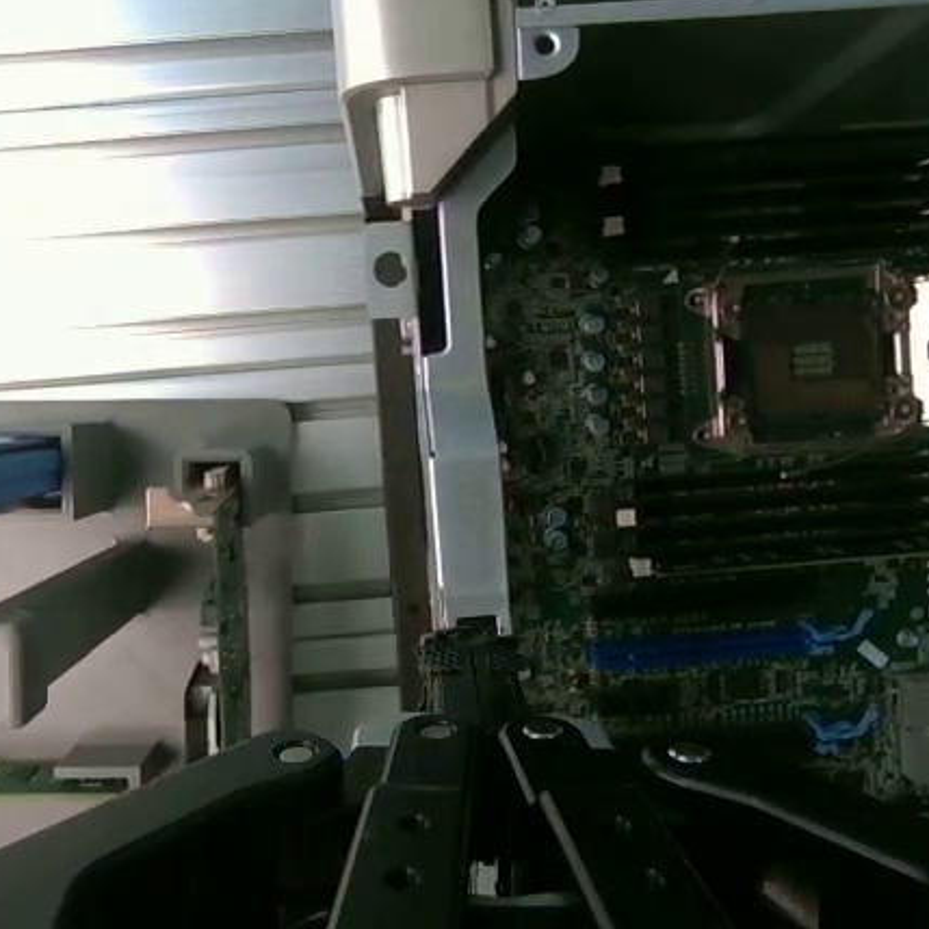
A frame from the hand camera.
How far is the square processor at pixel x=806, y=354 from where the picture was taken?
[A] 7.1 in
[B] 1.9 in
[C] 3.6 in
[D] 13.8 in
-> D
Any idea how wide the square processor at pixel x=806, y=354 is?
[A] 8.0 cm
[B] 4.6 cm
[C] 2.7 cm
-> A
